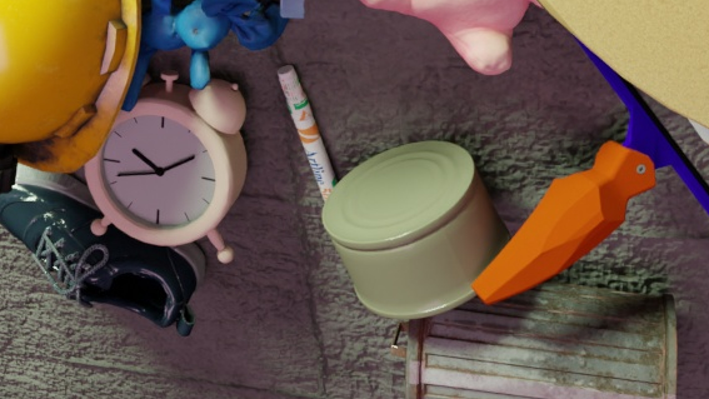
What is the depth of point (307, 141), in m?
0.934
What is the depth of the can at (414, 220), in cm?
88.5
